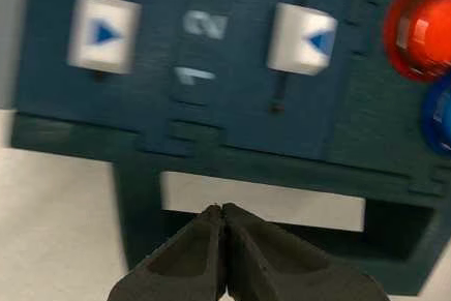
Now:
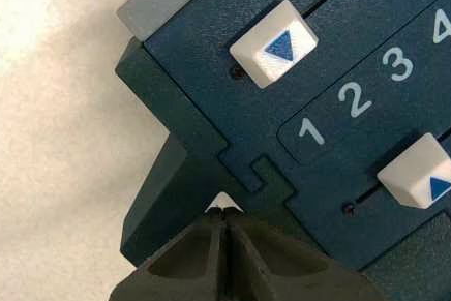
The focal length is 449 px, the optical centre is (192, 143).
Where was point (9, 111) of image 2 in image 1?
out of view
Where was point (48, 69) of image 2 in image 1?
out of view
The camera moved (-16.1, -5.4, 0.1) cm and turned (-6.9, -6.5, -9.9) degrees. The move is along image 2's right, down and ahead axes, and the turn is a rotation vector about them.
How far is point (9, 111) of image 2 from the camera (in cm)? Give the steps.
Match in image 1: out of view, so can't triangulate
Depth ~ 17.7 cm
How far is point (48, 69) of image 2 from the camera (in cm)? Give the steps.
Match in image 1: out of view, so can't triangulate
Depth ~ 17.2 cm
